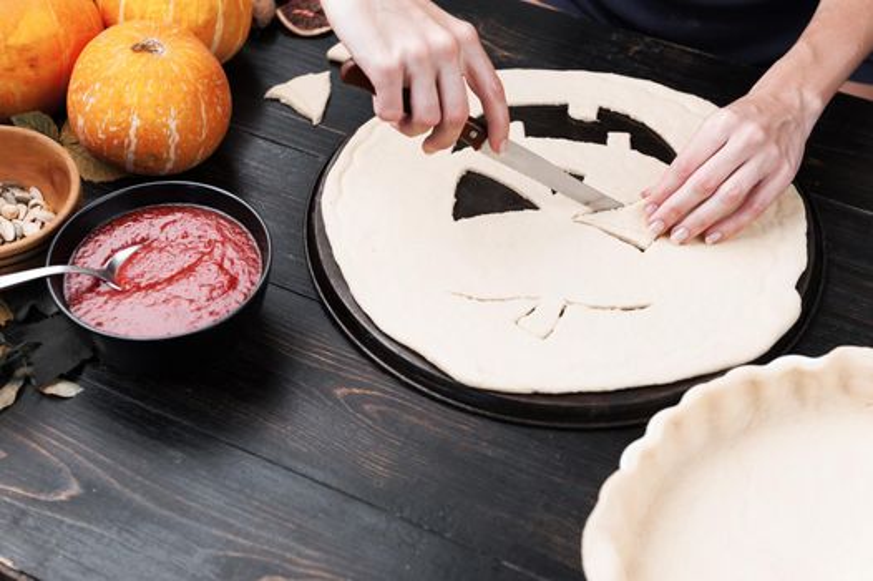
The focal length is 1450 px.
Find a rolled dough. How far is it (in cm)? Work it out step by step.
Location: (558, 256)
Edge pixels: (326, 219), (794, 289)
Size in pixels = √((794 − 326)² + (289 − 219)²) = 473 px
Physical size ≈ 30.5 cm
Distance = focal length × physical size / size in pixels = 1450 × 30.5 / 473 = 93.5 cm
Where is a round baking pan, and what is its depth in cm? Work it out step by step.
Location: (520, 404)
Edge pixels: (331, 314), (784, 354)
Size in pixels = √((784 − 331)² + (354 − 314)²) = 455 px
Physical size ≈ 27.5 cm
Distance = focal length × physical size / size in pixels = 1450 × 27.5 / 455 = 87.6 cm
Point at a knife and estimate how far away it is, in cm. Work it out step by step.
Location: (507, 156)
Edge pixels: (341, 70), (619, 206)
Size in pixels = √((619 − 341)² + (206 − 70)²) = 309 px
Physical size ≈ 20.6 cm
Distance = focal length × physical size / size in pixels = 1450 × 20.6 / 309 = 96.7 cm
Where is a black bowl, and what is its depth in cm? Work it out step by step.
Location: (173, 344)
Edge pixels: (141, 185), (181, 369)
Size in pixels = √((181 − 141)² + (369 − 185)²) = 188 px
Physical size ≈ 11.2 cm
Distance = focal length × physical size / size in pixels = 1450 × 11.2 / 188 = 86.4 cm
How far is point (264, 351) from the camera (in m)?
0.900
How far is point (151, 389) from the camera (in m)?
0.874
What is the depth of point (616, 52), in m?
1.147
